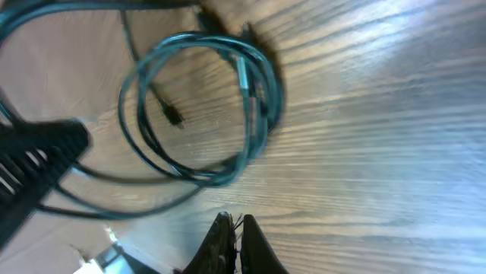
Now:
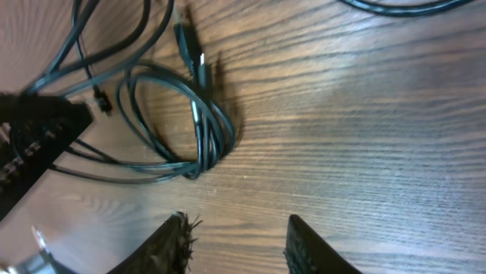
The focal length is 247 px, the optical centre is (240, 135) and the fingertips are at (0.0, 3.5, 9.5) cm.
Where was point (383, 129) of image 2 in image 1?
[451, 96]
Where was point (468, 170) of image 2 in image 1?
out of view
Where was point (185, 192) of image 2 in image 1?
[233, 185]
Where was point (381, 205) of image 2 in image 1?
[455, 184]
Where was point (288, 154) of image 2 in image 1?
[339, 136]
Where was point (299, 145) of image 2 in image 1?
[350, 126]
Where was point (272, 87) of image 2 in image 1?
[313, 67]
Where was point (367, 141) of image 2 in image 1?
[432, 112]
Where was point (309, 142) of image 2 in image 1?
[361, 122]
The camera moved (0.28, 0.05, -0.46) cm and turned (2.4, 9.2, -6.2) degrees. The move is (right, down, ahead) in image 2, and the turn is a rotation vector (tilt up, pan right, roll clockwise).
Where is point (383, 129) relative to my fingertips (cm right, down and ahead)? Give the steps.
Same point in image 1: (451, 96)
Lens distortion: small
With the camera's turn undone = (451, 96) rotated by (-2.4, -9.2, 6.2) degrees = (392, 129)
Shift in x = 392 - 383 = 9 px, too small to triangulate
Depth ≈ 13.7 cm
Right of the camera = (x - centre x) · depth / focal length = (383 - 240) · 13.7 / 247 = 7.9 cm
Down from the camera = (y - centre y) · depth / focal length = (129 - 135) · 13.7 / 247 = -0.3 cm
Offset = (right, down, depth) - fingertips = (7.9, -0.3, 13.7) - (0.0, 3.5, 9.5) = (7.9, -3.8, 4.2) cm
Between the fingers? no
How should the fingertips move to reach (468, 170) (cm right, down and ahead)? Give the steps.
Same point in image 1: out of view, so can't triangulate
Depth ≈ 12.2 cm
Right of the camera = (x - centre x) · depth / focal length = (468 - 240) · 12.2 / 247 = 11.3 cm
Down from the camera = (y - centre y) · depth / focal length = (170 - 135) · 12.2 / 247 = 1.7 cm
Offset = (right, down, depth) - fingertips = (11.3, 1.7, 12.2) - (0.0, 3.5, 9.5) = (11.3, -1.8, 2.7) cm
Between the fingers? no
